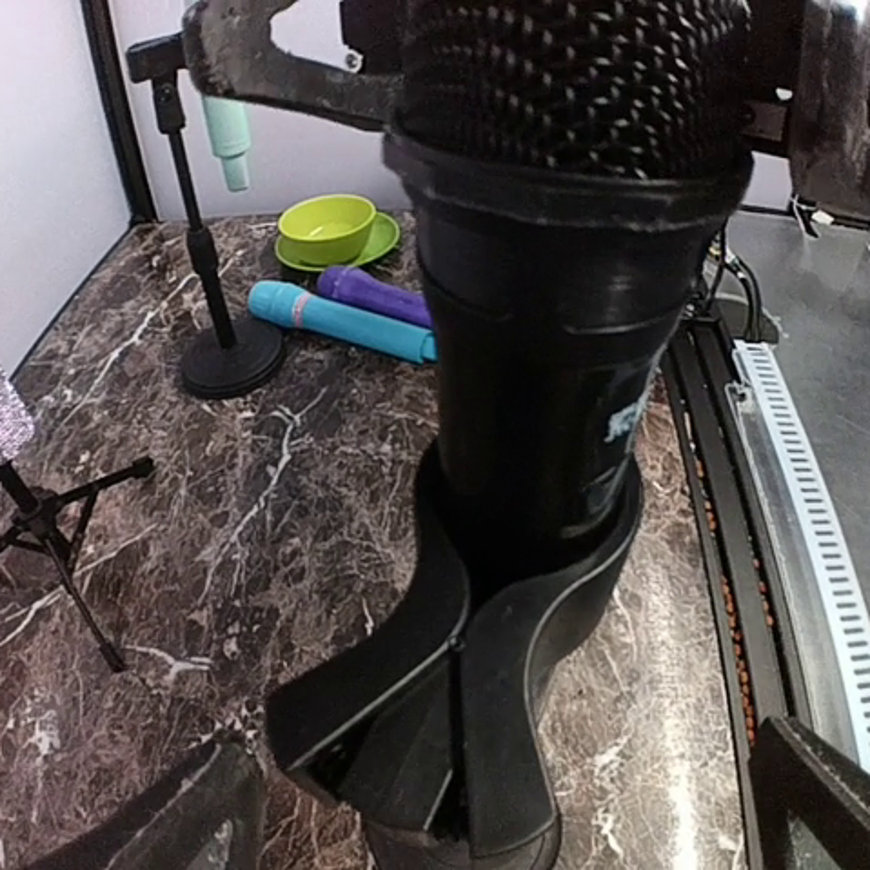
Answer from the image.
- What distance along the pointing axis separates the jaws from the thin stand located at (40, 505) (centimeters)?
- 24.0 centimeters
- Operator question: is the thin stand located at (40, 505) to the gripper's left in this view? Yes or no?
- yes
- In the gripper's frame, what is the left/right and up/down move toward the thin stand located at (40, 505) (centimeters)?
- left 32.2 centimeters, down 10.1 centimeters
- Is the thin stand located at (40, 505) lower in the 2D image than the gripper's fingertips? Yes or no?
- no
